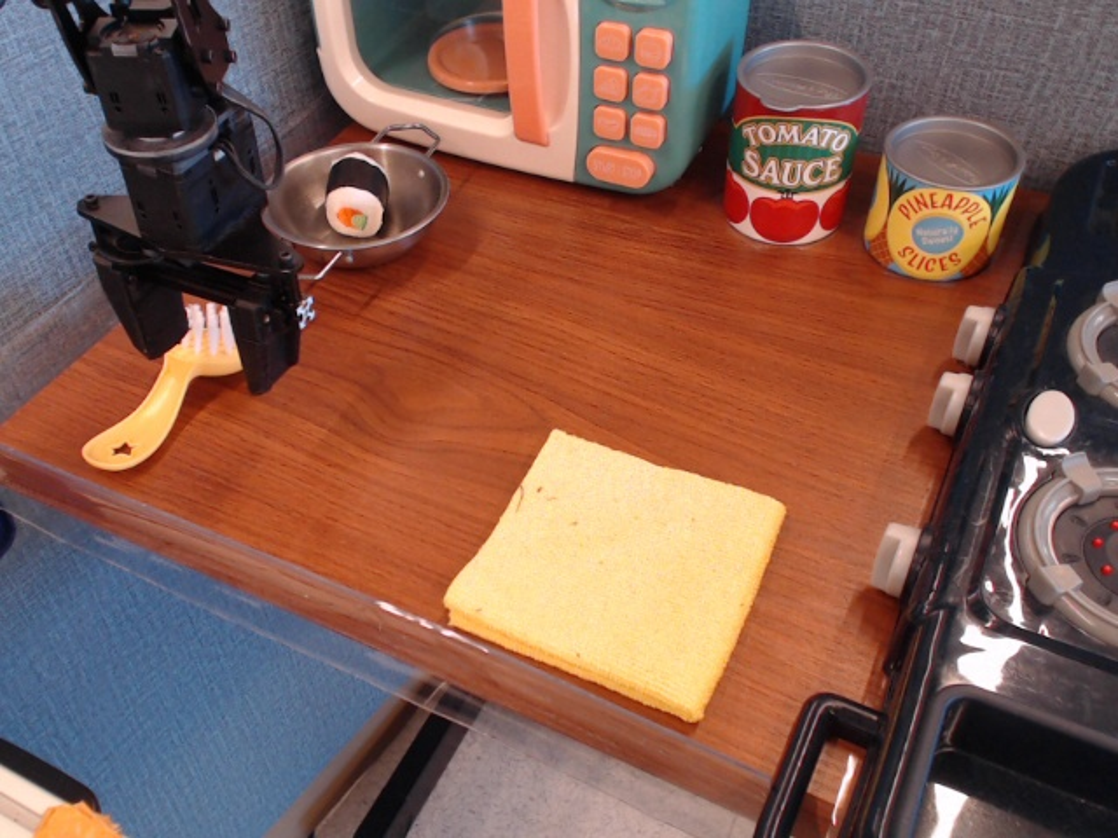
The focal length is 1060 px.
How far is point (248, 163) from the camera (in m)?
0.41
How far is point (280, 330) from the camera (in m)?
0.42
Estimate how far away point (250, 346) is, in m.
0.42
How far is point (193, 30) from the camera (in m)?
0.35
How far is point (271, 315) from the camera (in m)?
0.41
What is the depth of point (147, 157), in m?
0.37
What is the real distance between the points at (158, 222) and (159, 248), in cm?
1.0
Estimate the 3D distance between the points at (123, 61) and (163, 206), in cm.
5.5
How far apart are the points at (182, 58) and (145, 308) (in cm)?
11.9
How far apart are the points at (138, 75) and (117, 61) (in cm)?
0.7
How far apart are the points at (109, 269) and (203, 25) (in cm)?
11.2
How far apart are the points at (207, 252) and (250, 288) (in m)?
0.02
